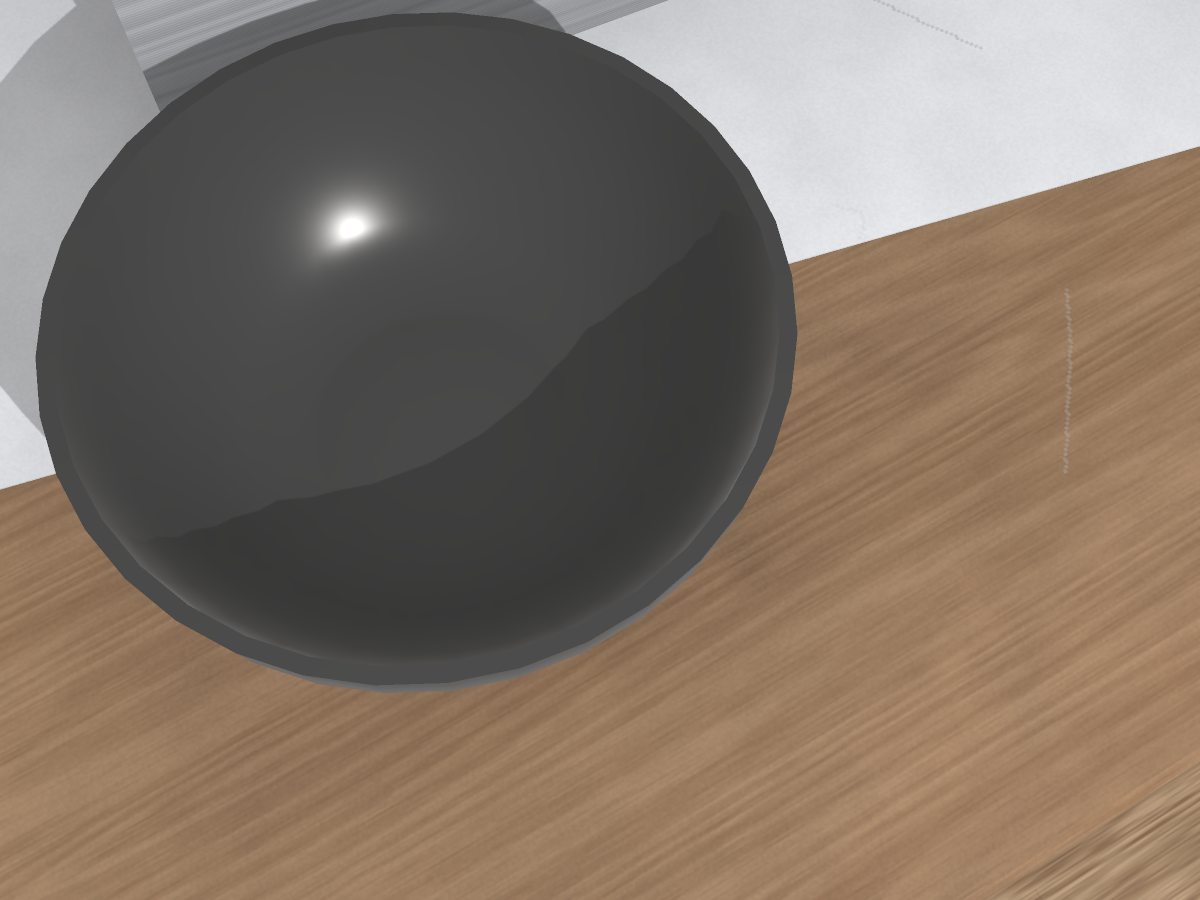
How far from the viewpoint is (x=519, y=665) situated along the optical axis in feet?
0.784

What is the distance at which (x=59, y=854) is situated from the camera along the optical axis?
0.276 meters

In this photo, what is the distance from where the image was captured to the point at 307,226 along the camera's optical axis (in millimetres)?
308

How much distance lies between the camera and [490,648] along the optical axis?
0.267 m

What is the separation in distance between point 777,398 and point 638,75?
0.224 ft

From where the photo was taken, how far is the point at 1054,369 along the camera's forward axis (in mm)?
313

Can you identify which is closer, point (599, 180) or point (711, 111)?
point (599, 180)

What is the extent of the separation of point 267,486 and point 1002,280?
0.152 metres

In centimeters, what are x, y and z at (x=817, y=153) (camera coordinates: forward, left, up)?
(33.3, -4.6, 6.3)

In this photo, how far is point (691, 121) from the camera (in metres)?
0.279

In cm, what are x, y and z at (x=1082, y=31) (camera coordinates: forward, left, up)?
(34.6, -10.6, 9.2)

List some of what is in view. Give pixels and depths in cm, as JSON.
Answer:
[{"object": "bowl", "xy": [417, 351], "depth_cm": 31.0}]

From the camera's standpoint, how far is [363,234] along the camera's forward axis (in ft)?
1.026

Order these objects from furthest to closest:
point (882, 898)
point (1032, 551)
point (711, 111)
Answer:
point (711, 111)
point (1032, 551)
point (882, 898)

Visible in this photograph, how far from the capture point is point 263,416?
0.303 meters

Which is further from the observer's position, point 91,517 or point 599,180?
point 599,180

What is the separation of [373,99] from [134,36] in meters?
0.045

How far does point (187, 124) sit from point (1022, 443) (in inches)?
6.62
